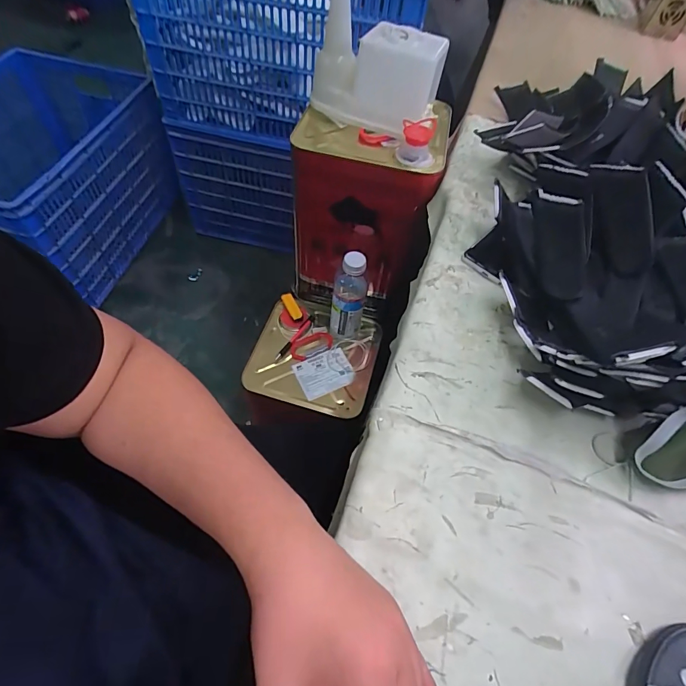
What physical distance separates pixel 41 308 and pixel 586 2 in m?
1.42

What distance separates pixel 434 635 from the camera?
0.28 metres

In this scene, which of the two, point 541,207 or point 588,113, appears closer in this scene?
point 541,207

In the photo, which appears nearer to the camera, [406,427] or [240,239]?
[406,427]

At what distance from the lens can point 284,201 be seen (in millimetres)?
1328

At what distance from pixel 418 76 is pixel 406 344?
0.45 m

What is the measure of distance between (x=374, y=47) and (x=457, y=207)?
280 millimetres

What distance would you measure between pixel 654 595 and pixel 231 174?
138.9 cm

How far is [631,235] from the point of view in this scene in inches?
16.83

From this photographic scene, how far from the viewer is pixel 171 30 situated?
1035 millimetres

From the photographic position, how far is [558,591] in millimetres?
307

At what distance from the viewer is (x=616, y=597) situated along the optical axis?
30.8cm

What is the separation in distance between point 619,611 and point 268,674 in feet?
0.86

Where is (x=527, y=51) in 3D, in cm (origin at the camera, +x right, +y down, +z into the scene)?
(47.3, -74.7, 102.9)

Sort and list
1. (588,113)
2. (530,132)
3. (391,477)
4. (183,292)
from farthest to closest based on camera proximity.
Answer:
(183,292), (588,113), (530,132), (391,477)

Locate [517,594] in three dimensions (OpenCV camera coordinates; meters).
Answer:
(0.132, 0.190, 0.304)

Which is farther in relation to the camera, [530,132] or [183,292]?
[183,292]

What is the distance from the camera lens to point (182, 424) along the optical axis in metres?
0.31

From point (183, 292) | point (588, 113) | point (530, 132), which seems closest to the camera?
point (530, 132)

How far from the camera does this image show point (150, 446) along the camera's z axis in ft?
0.98

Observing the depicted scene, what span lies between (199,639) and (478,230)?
0.57 m

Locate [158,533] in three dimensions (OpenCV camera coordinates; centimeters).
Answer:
(-17.2, 17.8, 37.5)

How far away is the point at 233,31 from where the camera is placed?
1.03m
